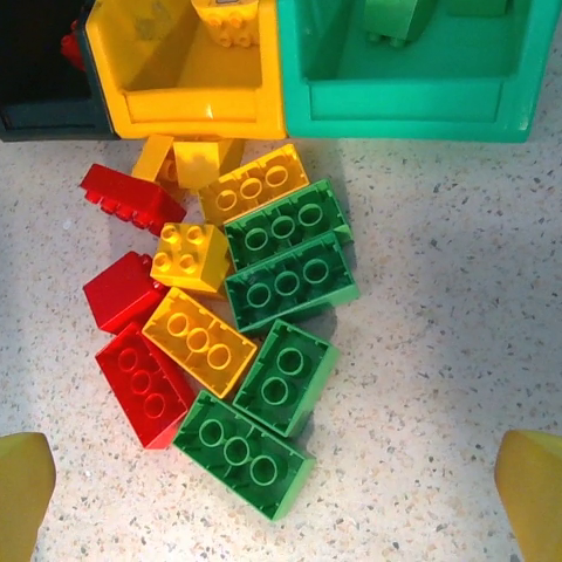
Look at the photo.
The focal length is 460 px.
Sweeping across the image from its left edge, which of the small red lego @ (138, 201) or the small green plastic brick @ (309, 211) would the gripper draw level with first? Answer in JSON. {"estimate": "the small red lego"}
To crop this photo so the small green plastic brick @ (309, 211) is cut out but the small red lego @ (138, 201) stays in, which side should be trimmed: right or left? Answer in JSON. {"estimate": "right"}
